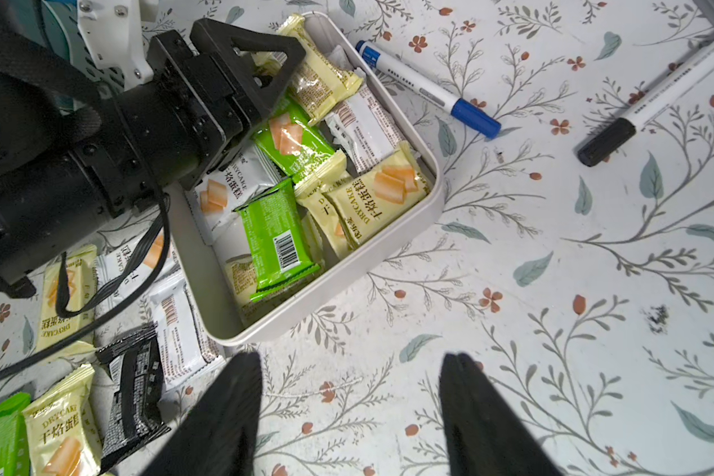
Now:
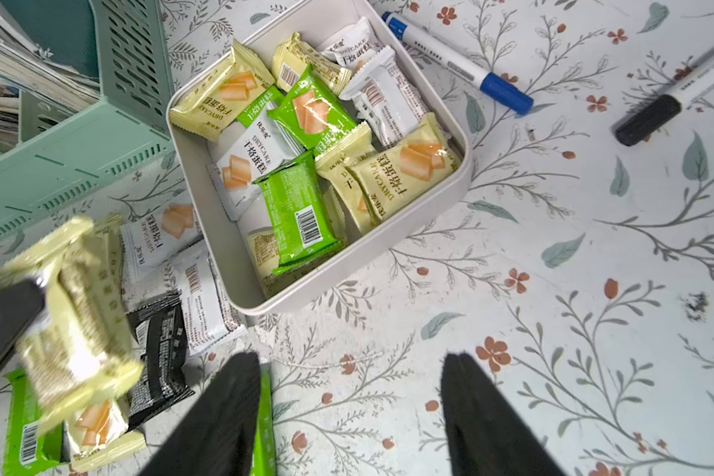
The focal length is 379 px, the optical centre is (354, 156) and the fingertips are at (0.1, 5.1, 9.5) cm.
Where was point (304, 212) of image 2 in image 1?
[282, 237]
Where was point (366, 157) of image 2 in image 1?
[342, 183]
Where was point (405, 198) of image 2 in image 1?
[380, 221]
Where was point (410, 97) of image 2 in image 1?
[380, 118]
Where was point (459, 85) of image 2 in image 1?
[431, 110]
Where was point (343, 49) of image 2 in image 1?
[318, 76]
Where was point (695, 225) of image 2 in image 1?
[653, 241]
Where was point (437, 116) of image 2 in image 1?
[409, 141]
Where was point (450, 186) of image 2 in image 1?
[424, 208]
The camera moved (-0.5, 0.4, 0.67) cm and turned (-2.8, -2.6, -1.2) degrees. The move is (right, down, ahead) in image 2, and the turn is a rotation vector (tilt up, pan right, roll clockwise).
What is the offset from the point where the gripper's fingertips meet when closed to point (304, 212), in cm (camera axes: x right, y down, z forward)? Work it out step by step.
Match in image 1: (282, 237)
Lens distortion: small
Without the rotation = (282, 237) rotated by (2.8, 2.6, 1.2) degrees = (299, 216)
Shift in x = 299 - 304 = -5 px, too small to triangulate
Estimated depth: about 27.6 cm
Right of the camera: about -3.6 cm
Down from the camera: about 3.8 cm
From the fingertips = (right, down, depth) - fingertips = (-3.6, 3.8, 27.6) - (0.1, 5.1, 9.5) = (-3.7, -1.3, 18.1) cm
Between the fingers? no
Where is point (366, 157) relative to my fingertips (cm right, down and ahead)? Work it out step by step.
Match in image 1: (342, 183)
Lens distortion: small
Without the rotation = (342, 183) rotated by (2.8, 2.6, 1.2) degrees = (359, 164)
Shift in x = 359 - 366 = -7 px, too small to triangulate
Estimated depth: about 28.5 cm
Right of the camera = (x - centre x) * depth / focal length = (366 - 354) * 28.5 / 379 = 0.9 cm
Down from the camera = (y - centre y) * depth / focal length = (157 - 156) * 28.5 / 379 = 0.1 cm
From the fingertips = (right, down, depth) - fingertips = (0.9, 0.1, 28.5) - (0.1, 5.1, 9.5) = (0.8, -5.0, 19.0) cm
Between the fingers? no
